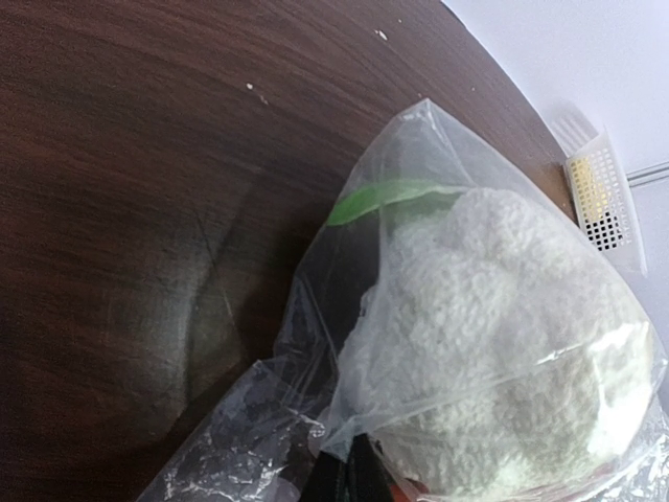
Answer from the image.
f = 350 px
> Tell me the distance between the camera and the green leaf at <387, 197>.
Approximately 8.4cm
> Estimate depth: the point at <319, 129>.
Approximately 16.6cm
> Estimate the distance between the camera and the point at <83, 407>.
Approximately 8.1cm
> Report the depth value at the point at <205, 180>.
Approximately 12.3cm
